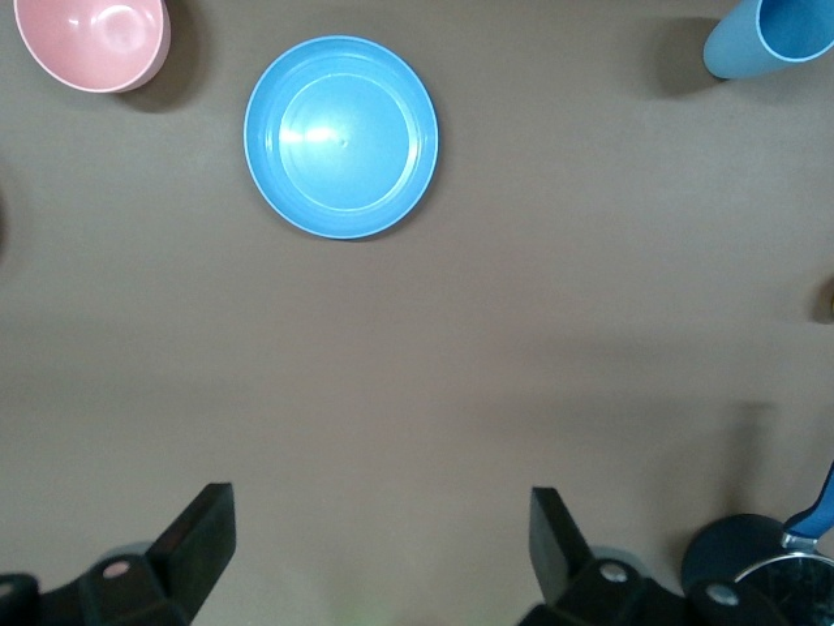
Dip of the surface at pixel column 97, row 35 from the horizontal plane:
10 degrees
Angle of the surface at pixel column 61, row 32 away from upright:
44 degrees
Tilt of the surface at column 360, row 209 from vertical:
76 degrees
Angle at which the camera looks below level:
79 degrees
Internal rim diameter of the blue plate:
186 millimeters
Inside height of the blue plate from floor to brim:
15 millimeters
